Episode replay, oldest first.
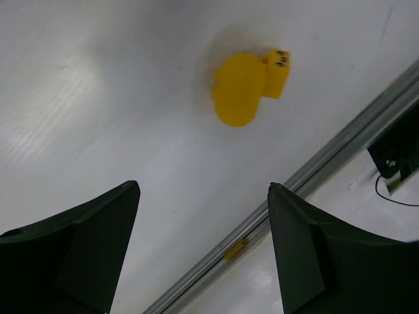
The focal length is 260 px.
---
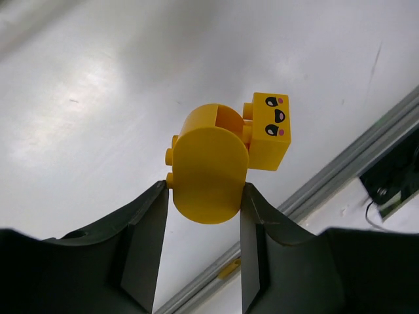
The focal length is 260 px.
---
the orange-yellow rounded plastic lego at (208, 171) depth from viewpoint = 0.135 m
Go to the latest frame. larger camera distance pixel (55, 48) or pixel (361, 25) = pixel (361, 25)
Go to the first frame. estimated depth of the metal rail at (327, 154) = 0.333 m
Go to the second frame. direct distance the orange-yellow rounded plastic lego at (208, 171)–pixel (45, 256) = 0.094 m
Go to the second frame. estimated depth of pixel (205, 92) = 0.261 m
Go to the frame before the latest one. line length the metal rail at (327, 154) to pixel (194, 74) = 0.204 m
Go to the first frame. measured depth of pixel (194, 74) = 0.240 m
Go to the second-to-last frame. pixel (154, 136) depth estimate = 0.255 m
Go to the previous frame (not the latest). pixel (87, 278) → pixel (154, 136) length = 0.176 m
